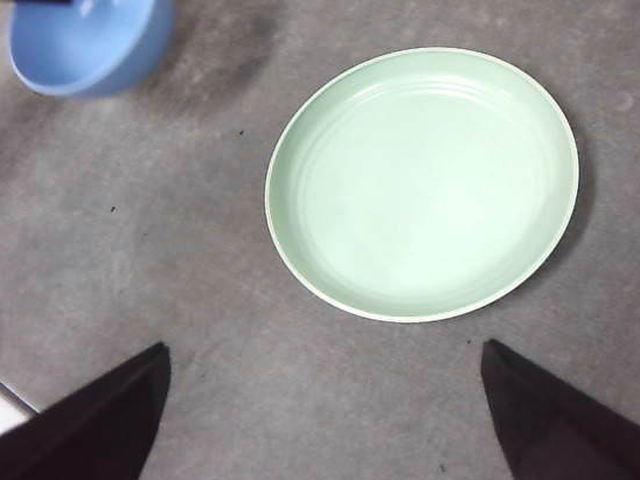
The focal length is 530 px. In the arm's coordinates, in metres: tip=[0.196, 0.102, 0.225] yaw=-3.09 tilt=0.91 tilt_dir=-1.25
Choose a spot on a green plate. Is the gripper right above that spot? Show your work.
Green plate: at (422, 181)
Spot straight below the gripper: (440, 451)
Offset right in the image: about 0.007 m, after correcting for the viewing angle (in raw pixels, the point is left of the landing spot)
Offset up in the image: about 0.169 m
Image right, in the arm's axes = (cos(yaw), sin(yaw)) = (cos(-3.09), sin(-3.09)) = (-0.999, -0.052)
Image up, in the arm's axes = (-sin(yaw), cos(yaw)) = (0.052, -0.999)
Move = offset right * image right + offset up * image up = 0.007 * (-0.999, -0.052) + 0.169 * (0.052, -0.999) = (0.002, -0.169) m
New position = tip + move = (0.196, 0.102) + (0.002, -0.169) = (0.198, -0.067) m
Distance to move = sqrt(0.002^2 + (-0.169)^2) = 0.169 m
Lined up (within 0.02 m)? 0.169 >= 0.02, so no
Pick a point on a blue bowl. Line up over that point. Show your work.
Blue bowl: at (89, 18)
Spot straight below the gripper: (440, 451)
Offset right in the image: about -0.255 m
Offset up in the image: about 0.344 m
Image right, in the arm's axes = (cos(yaw), sin(yaw)) = (cos(-3.09), sin(-3.09)) = (-0.999, -0.052)
Image up, in the arm's axes = (-sin(yaw), cos(yaw)) = (0.052, -0.999)
Move = offset right * image right + offset up * image up = -0.255 * (-0.999, -0.052) + 0.344 * (0.052, -0.999) = (0.273, -0.330) m
New position = tip + move = (0.196, 0.102) + (0.273, -0.330) = (0.469, -0.228) m
Distance to move = sqrt(0.273^2 + (-0.330)^2) = 0.428 m
Lined up before the move (within 0.02 m)? 0.428 >= 0.02, so no
